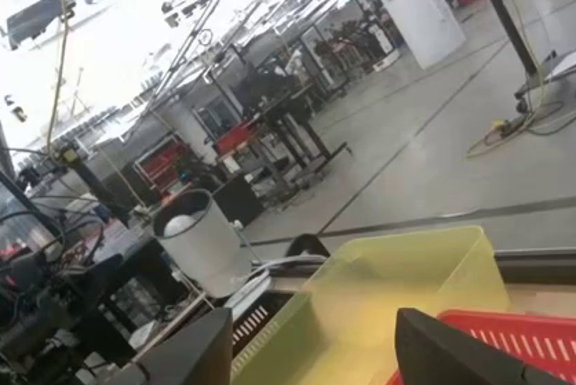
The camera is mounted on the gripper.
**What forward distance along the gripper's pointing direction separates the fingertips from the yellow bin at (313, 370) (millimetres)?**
291 mm

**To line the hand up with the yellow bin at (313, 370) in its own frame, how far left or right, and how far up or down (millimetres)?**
right by 30 mm; down by 224 mm

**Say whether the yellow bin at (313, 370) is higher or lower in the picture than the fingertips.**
lower

